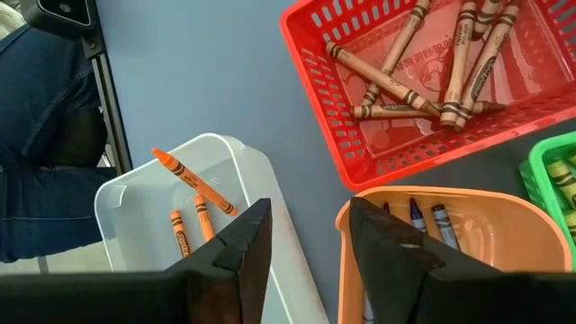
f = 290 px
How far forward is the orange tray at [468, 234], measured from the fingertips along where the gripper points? Close to 6.1 centimetres.
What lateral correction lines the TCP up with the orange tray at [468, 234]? Roughly 10.7 centimetres right.
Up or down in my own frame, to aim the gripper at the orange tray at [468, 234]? Move down.
